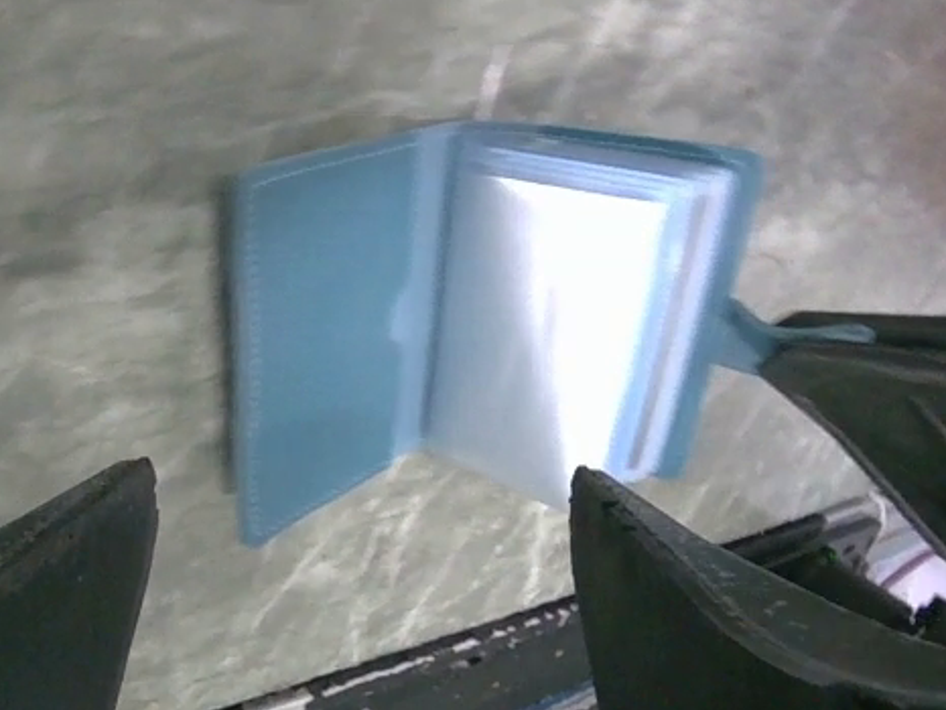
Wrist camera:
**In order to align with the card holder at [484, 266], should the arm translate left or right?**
Relative to the end effector, the card holder at [484, 266] falls on the right.

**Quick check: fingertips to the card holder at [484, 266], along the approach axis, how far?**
The axial distance from the jaws to the card holder at [484, 266] is 3.9 in.

